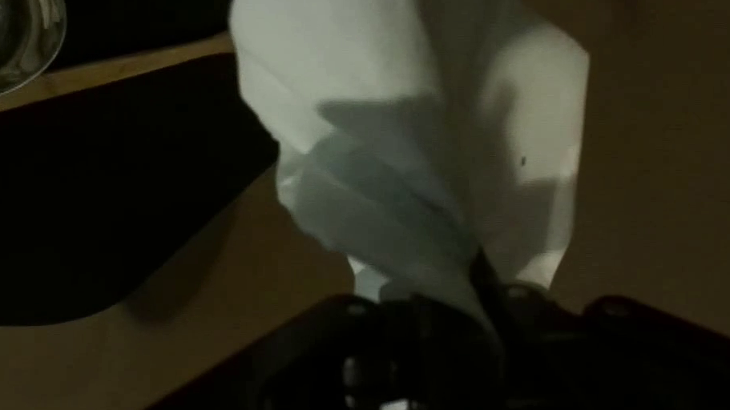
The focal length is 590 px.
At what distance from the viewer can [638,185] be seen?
0.462m

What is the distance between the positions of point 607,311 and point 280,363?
0.220ft

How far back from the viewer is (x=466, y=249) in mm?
131

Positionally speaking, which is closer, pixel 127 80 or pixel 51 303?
pixel 127 80

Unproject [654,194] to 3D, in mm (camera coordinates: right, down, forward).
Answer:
(217, -8, 456)

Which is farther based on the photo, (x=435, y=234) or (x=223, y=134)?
(x=223, y=134)

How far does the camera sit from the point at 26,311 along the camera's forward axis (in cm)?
62.1

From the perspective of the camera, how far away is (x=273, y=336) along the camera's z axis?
0.365 feet

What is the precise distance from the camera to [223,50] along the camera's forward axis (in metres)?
0.399

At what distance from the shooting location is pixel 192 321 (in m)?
0.611

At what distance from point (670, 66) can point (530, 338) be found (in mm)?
431

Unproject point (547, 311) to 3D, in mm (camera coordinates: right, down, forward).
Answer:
(38, 22, 124)

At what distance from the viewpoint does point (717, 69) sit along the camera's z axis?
452mm

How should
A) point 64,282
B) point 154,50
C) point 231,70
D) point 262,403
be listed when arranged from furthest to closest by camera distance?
point 64,282 > point 231,70 > point 154,50 > point 262,403

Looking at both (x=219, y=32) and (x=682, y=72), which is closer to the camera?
(x=219, y=32)

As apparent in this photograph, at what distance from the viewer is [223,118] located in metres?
0.463

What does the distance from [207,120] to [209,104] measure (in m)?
0.018

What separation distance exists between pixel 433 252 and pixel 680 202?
386mm

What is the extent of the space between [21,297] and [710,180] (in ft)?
2.089

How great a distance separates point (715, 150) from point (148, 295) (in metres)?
0.547

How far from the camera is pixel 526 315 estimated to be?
0.398 feet

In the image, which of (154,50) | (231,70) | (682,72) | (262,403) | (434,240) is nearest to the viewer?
(262,403)

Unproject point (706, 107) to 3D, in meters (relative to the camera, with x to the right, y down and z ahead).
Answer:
(0.252, -0.072, 0.451)
